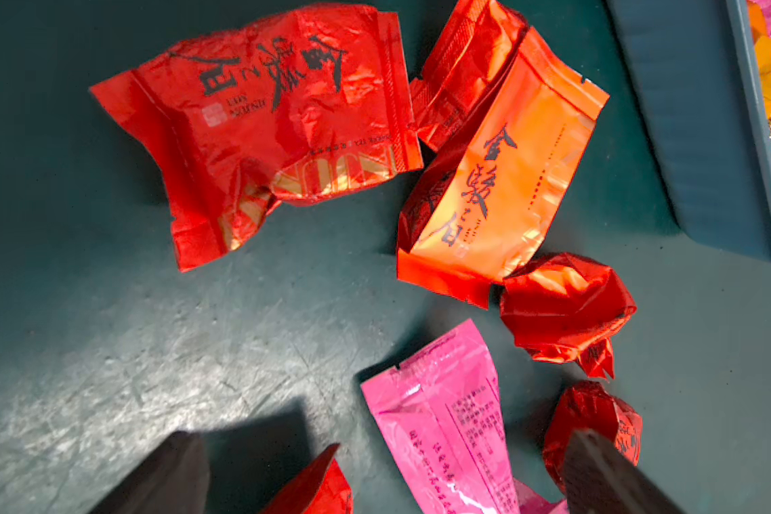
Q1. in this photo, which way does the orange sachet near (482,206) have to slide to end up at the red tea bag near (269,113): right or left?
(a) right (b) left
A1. (b)

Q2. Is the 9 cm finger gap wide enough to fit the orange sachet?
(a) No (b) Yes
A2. (b)

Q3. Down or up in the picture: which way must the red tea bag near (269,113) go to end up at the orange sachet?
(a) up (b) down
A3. (b)

